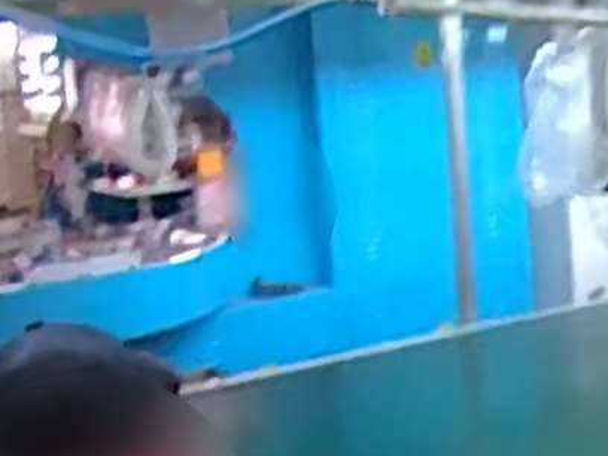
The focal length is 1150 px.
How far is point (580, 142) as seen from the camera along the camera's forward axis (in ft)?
8.797

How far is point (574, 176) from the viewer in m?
2.673

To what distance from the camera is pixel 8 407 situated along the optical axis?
2.688 feet

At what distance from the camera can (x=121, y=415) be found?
955 millimetres

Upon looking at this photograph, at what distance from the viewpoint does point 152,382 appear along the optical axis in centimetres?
101.7

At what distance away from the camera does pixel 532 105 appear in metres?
2.729

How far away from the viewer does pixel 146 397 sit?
98.7 centimetres

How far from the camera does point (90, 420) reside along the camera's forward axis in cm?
92.0

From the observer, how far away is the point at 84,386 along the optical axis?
0.915 m
